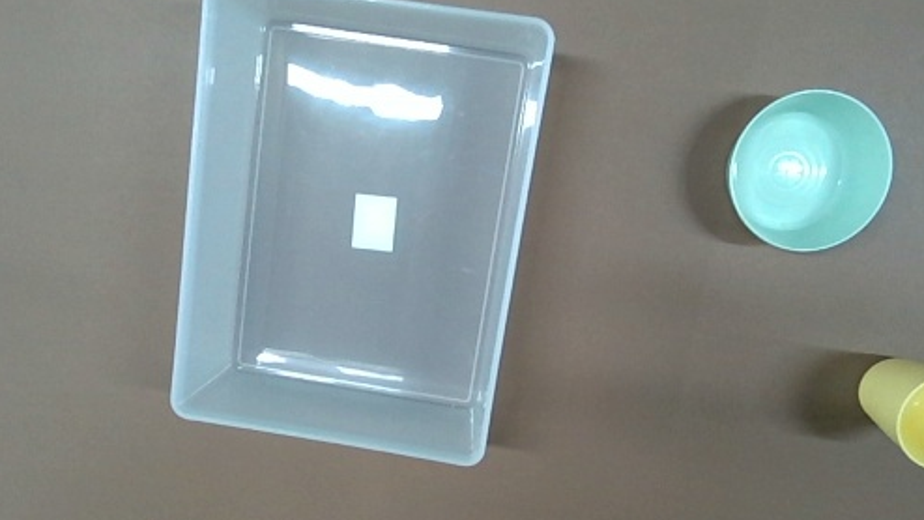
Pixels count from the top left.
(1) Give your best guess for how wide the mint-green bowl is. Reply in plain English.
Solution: Maybe 119 mm.
